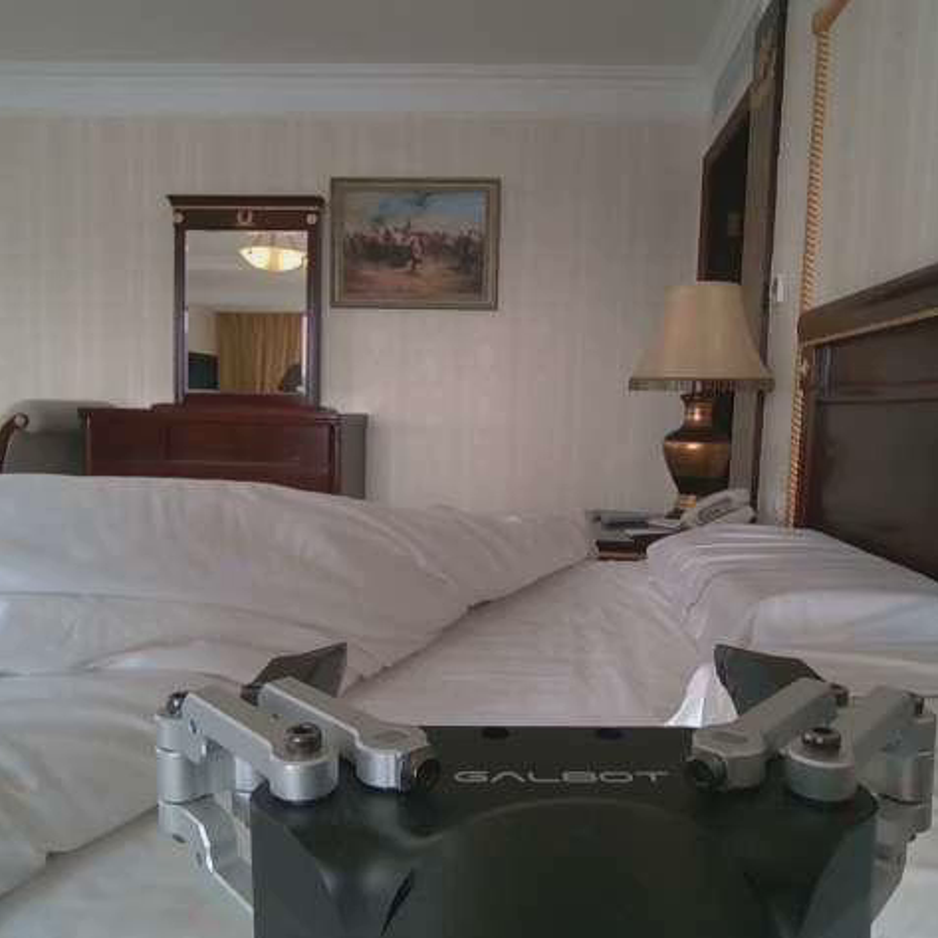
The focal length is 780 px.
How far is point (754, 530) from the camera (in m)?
1.655
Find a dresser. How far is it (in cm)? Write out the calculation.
Location: (252, 441)
Edge pixels: (84, 429), (363, 452)
Size in the image = sqrt((363 - 84)^2 + (452 - 429)^2) = 280 px
Real size: about 120.0 cm
Distance = focal length * real size / size in the image = 780 * 120.0 / 280 = 334.3 cm
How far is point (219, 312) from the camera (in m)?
3.719
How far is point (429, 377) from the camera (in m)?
3.715
